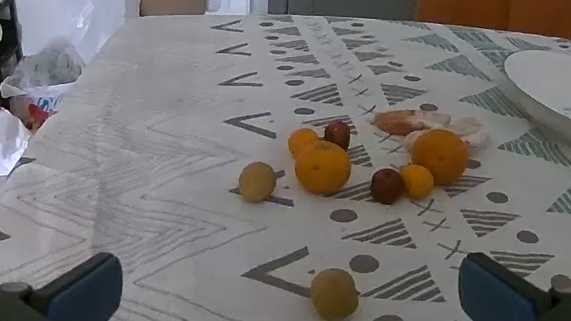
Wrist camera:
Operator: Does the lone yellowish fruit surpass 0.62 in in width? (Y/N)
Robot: Y
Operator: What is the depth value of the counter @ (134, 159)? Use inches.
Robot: The counter sits 15.1 in from the camera.
